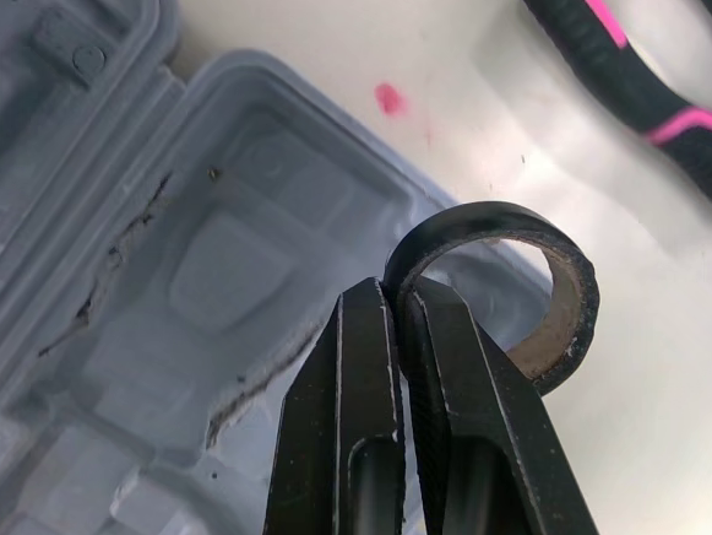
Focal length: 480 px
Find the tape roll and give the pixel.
column 492, row 220

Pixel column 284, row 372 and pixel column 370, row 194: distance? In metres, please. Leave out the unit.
0.055

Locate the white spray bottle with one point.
not in view

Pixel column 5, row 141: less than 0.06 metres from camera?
no

